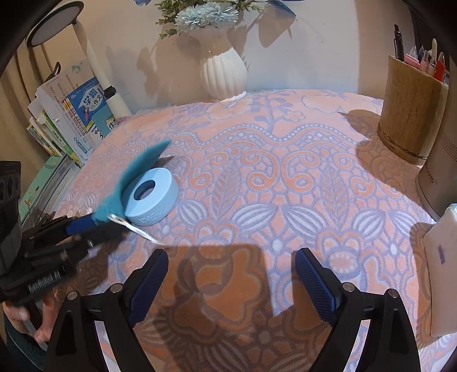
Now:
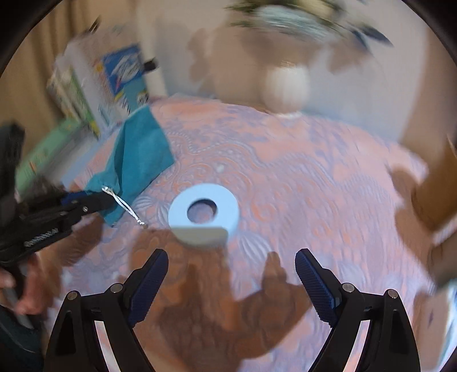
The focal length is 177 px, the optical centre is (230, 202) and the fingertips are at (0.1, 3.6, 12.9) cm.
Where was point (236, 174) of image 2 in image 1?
[179, 157]
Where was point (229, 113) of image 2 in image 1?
[179, 113]
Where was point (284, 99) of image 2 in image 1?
[222, 84]
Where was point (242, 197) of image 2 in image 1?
[182, 173]
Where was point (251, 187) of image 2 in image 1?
[190, 164]
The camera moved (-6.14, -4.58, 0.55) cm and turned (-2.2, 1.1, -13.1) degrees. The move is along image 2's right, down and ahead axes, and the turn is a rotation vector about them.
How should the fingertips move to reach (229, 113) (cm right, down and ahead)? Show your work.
Match in image 1: (179, 113)
Lens distortion: too large to triangulate
Estimated depth ~ 29.9 cm
Right of the camera ~ -0.2 cm
Down from the camera ~ -16.4 cm
From the fingertips = (right, down, depth) - fingertips = (-0.2, -16.4, 29.9) - (0.1, 3.6, 12.9) = (-0.3, -20.0, 17.0) cm
Would closing now pinch that exact spot? no
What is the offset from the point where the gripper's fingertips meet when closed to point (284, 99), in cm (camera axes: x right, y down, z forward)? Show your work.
Match in image 1: (222, 84)
Lens distortion: too large to triangulate
Estimated depth ~ 25.2 cm
Right of the camera ~ 9.2 cm
Down from the camera ~ -17.3 cm
From the fingertips = (right, down, depth) - fingertips = (9.2, -17.3, 25.2) - (0.1, 3.6, 12.9) = (9.1, -20.9, 12.3) cm
Would closing now pinch that exact spot? no
